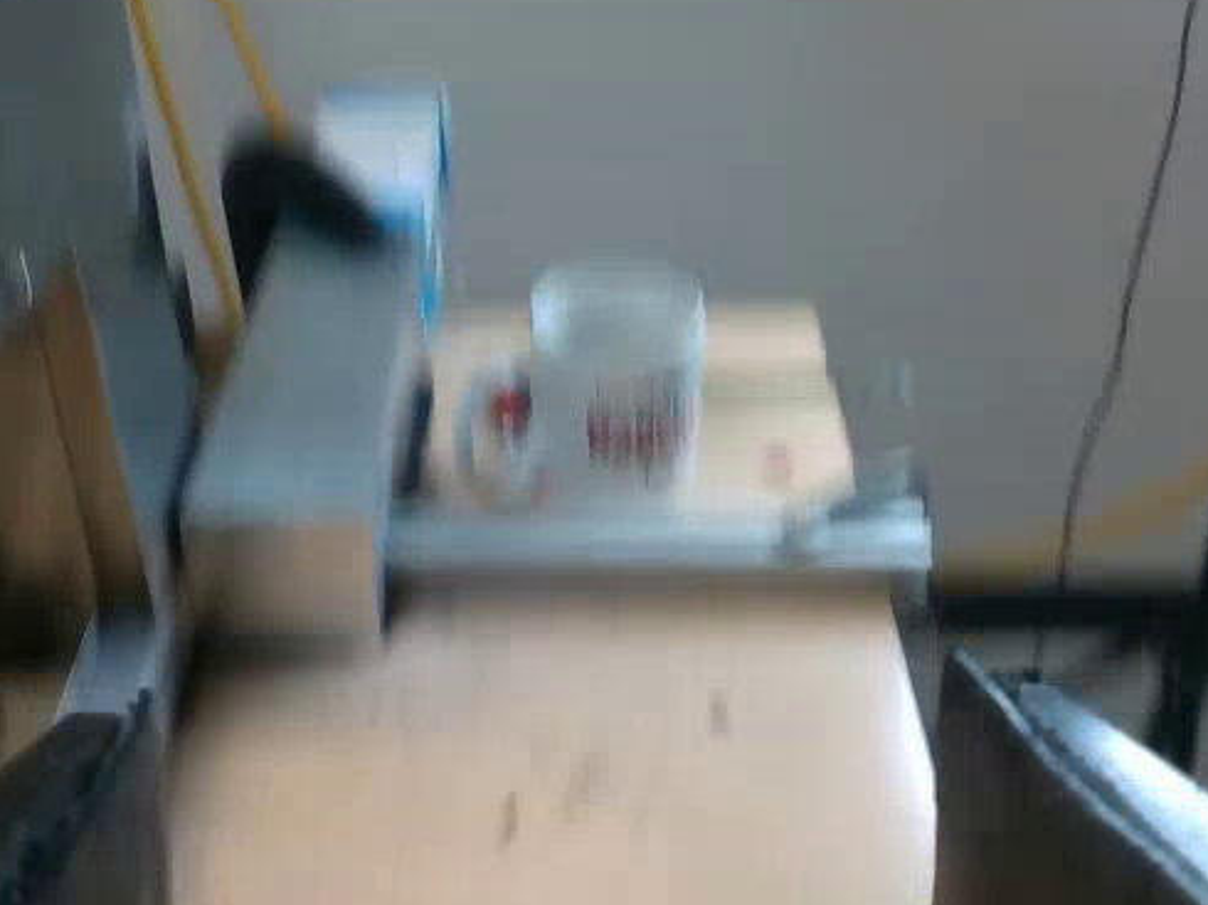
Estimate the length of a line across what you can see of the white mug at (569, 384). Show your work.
Real size ≈ 10.5 cm
Opposite edges: (472, 384), (698, 384)
Size in the image = 698 - 472 = 226 px
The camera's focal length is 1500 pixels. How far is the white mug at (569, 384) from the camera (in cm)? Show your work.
Depth = focal length * real size / size in the image = 1500 * 10.5 / 226 = 69.7 cm
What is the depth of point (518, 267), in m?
1.425
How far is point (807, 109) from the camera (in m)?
1.322
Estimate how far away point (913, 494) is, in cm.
67.6
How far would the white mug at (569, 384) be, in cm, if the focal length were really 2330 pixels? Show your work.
Depth = focal length * real size / size in the image = 2330 * 10.5 / 226 = 108.3 cm
